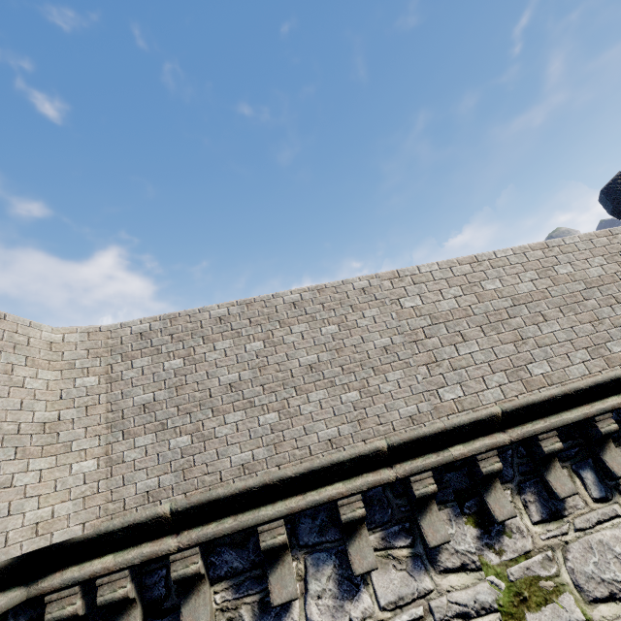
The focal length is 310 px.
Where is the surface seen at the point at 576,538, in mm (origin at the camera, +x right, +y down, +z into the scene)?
(3639, 3109, 4242)

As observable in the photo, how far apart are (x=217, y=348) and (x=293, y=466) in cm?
188

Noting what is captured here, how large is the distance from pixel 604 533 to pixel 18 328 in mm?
8113

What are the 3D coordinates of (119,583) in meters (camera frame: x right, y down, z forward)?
(-2.09, 2.99, 3.40)

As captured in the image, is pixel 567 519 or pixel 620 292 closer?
pixel 567 519

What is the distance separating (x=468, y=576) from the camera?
3.96 m

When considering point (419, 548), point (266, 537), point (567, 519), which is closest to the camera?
point (266, 537)

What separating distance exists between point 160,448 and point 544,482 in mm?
5299

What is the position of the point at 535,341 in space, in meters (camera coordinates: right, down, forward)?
(3.55, 0.48, 4.91)

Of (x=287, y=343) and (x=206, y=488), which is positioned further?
(x=287, y=343)

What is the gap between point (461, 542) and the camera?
13.5 feet

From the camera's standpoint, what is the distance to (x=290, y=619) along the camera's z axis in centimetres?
366

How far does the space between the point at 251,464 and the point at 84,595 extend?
7.19 feet

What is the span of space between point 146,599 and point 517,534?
478 cm

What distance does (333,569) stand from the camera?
153 inches

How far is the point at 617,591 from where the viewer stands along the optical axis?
13.2 feet

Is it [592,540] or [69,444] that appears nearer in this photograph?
[69,444]

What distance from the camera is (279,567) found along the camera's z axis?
3.75 m

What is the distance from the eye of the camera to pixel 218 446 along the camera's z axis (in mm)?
3918

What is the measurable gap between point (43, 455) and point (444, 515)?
5.05 m

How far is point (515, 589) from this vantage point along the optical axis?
395cm

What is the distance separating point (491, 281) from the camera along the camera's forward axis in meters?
5.32

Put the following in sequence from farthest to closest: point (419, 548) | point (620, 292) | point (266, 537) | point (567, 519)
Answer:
point (620, 292) > point (567, 519) > point (419, 548) > point (266, 537)
